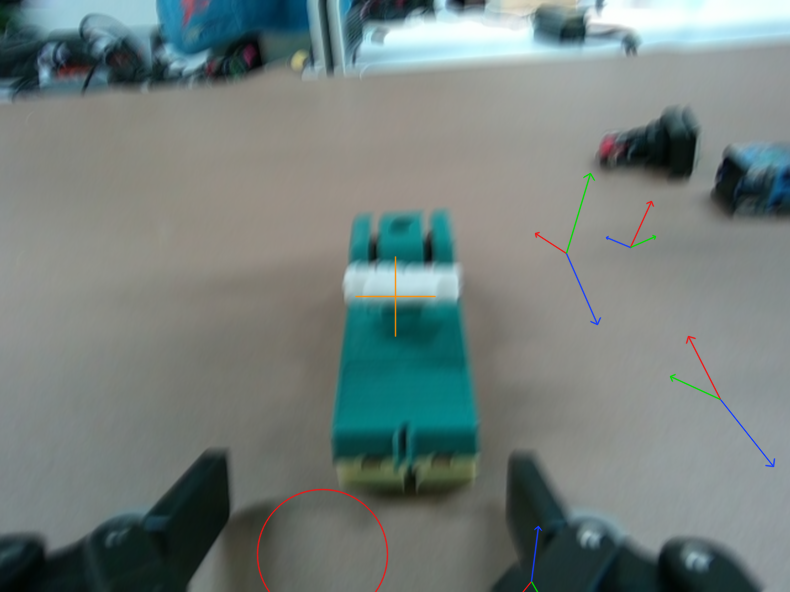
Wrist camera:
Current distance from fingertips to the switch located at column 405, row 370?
0.043 m.
